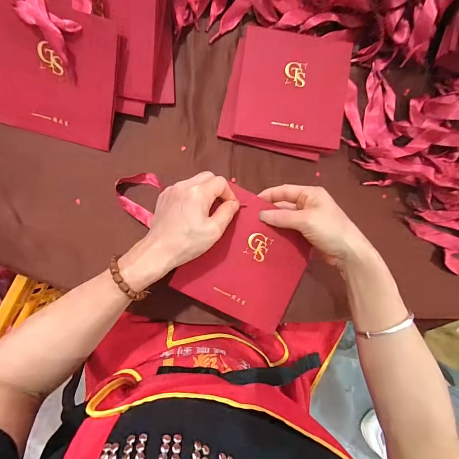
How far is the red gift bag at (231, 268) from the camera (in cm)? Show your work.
Opposite edges: (272, 204), (216, 309)
Actual size ≈ 14.0 cm
Size in pixels = √((272 − 216)² + (309 − 204)²) = 119 px
Focal length ≈ 290 px
Depth = focal length × actual size / size in pixels = 290 × 14.0 / 119 = 34.1 cm
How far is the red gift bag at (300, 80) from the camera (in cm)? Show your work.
Opposite edges: (300, 34), (285, 144)
Actual size ≈ 14.3 cm
Size in pixels = √((300 − 285)² + (144 − 34)²) = 111 px
Depth = focal length × actual size / size in pixels = 290 × 14.3 / 111 = 37.4 cm
